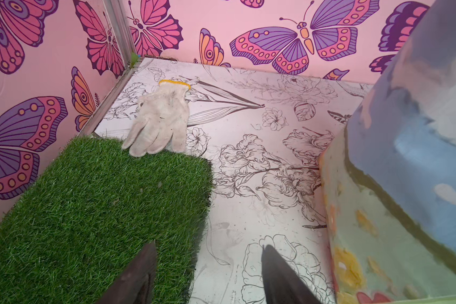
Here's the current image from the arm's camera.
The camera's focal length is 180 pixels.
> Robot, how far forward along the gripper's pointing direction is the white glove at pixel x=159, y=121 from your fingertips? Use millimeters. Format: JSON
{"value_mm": 290}
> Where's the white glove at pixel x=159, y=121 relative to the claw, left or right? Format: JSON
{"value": "left"}
